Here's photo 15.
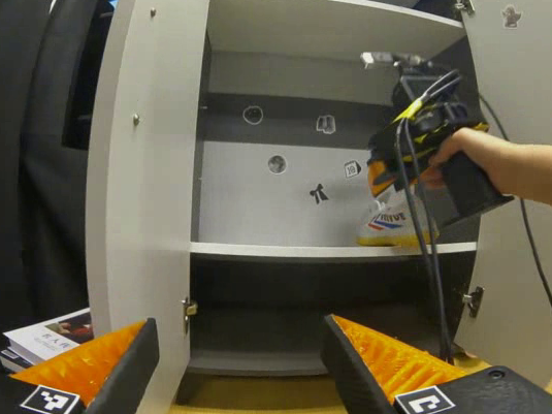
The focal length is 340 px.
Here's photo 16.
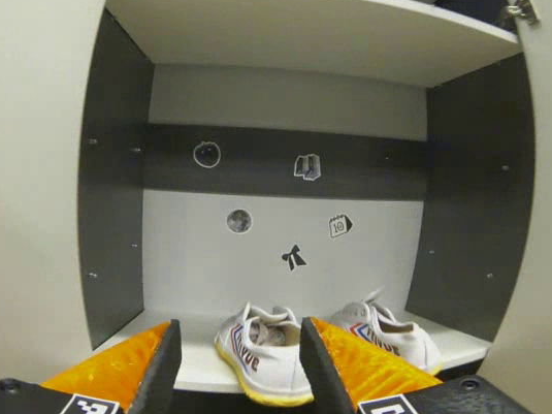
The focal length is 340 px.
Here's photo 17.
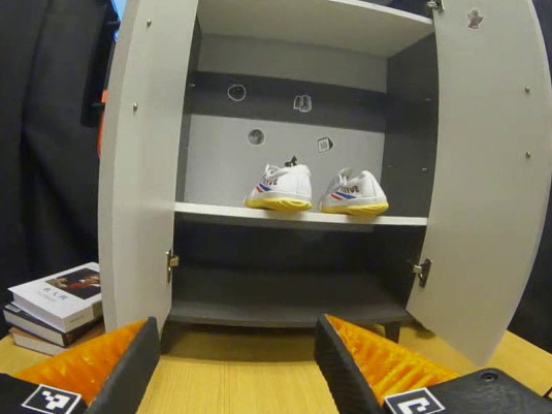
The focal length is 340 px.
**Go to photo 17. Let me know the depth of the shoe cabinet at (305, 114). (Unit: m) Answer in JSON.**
{"answer_m": 0.724}

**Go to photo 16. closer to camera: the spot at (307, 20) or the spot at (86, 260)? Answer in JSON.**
{"answer": "spot at (86, 260)"}

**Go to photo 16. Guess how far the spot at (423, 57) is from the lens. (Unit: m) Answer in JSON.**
{"answer_m": 0.377}

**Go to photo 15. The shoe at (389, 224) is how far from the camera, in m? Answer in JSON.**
{"answer_m": 0.442}

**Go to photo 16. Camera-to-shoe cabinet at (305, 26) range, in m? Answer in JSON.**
{"answer_m": 0.329}

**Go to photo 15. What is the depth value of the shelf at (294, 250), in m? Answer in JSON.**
{"answer_m": 0.407}

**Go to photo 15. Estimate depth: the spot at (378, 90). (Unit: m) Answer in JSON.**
{"answer_m": 0.656}

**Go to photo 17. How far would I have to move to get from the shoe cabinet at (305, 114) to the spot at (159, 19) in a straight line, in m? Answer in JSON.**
{"answer_m": 0.484}

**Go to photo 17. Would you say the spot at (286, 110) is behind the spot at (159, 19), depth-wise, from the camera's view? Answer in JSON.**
{"answer": true}

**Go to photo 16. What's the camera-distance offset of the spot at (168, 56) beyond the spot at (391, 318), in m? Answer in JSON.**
{"answer_m": 0.103}

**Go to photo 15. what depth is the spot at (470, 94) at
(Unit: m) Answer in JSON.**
{"answer_m": 0.458}

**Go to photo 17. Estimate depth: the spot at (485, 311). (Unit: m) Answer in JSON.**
{"answer_m": 0.361}

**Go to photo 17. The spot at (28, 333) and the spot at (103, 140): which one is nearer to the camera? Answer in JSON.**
{"answer": "spot at (103, 140)"}

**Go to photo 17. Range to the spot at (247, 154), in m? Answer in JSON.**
{"answer_m": 0.734}

